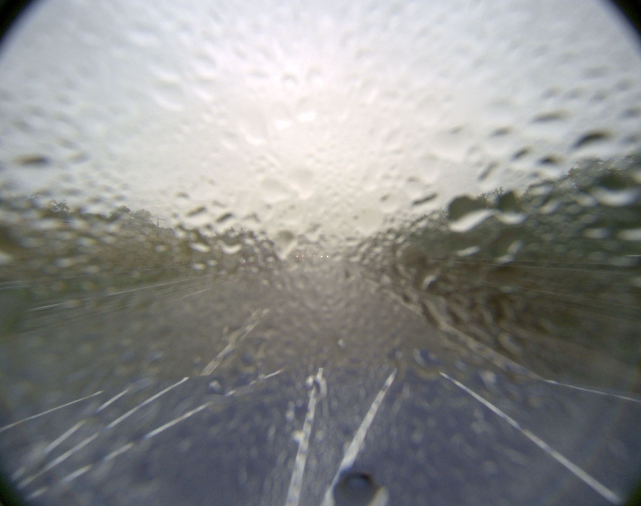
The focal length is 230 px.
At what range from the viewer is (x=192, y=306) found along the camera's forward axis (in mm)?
7482

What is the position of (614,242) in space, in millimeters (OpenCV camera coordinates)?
(29396, -1317, 22635)

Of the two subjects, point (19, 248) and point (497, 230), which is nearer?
point (19, 248)

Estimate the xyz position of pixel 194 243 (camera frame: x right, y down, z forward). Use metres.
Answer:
(-20.12, -1.87, 35.50)

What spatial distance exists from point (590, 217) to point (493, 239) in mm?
12885

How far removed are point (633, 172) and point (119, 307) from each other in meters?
40.9

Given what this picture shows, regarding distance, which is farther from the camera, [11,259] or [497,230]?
[497,230]

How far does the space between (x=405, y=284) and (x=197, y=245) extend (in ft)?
106

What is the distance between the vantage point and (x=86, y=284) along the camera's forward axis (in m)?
12.8

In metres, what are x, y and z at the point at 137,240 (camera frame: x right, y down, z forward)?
(-20.11, -1.60, 24.56)

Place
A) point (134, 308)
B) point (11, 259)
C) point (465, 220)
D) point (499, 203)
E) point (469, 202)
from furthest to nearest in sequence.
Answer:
point (469, 202)
point (465, 220)
point (499, 203)
point (11, 259)
point (134, 308)

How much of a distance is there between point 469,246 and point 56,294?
50.8 meters

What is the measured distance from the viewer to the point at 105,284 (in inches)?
512

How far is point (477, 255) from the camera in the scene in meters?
41.3

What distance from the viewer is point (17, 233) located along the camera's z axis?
590 inches

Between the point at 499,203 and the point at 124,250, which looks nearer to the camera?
the point at 124,250

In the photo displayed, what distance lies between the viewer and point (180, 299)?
8.72 metres

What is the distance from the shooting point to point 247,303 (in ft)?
25.3

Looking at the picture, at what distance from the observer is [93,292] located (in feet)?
38.9

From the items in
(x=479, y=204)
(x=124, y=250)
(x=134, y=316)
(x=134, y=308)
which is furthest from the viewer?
(x=479, y=204)

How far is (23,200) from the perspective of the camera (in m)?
63.8

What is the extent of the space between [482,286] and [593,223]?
30.0m

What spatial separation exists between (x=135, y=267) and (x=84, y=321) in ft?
51.0
